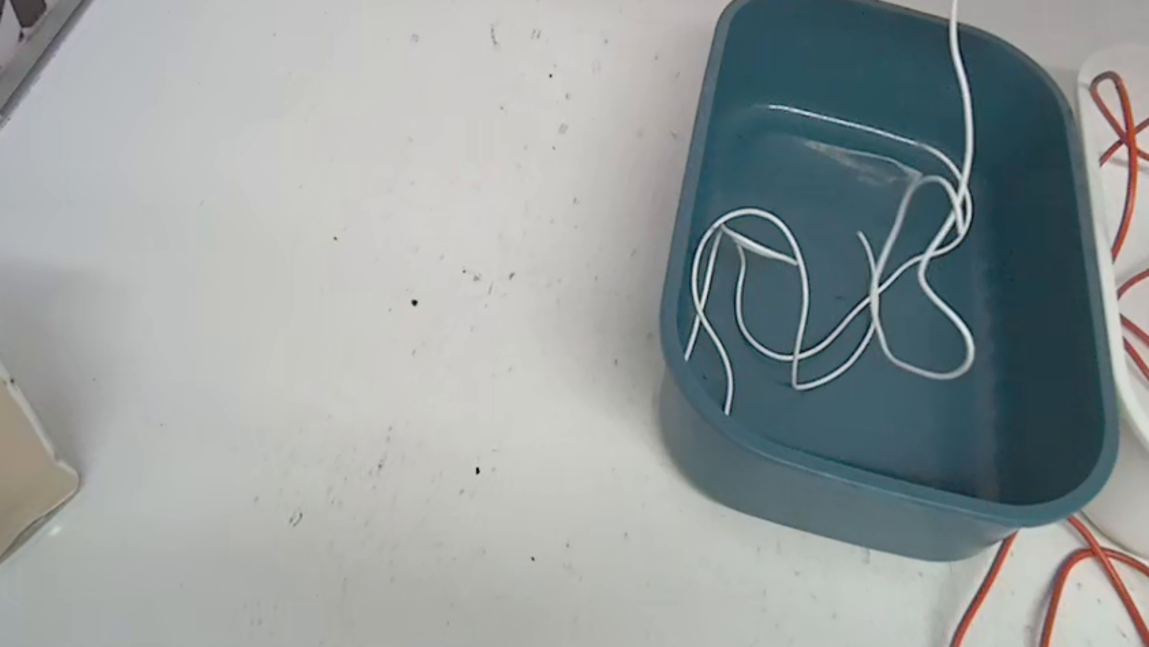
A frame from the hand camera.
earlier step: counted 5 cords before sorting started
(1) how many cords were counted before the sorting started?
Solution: 5 cords were counted before sorting started.
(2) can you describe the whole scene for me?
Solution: a dark teal-blue plastic tub sits on a scuffed white surface with a loosely tangled white cord inside it. to the right there's a white container with orange-red cord in it, and more of that cord lies on the surface below. part of a beige object pokes in at the left edge.
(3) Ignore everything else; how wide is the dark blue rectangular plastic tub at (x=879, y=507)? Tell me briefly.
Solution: Roughly 17.8 cm.
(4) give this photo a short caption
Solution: white cord in a blue tub
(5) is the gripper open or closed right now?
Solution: can't tell from this view
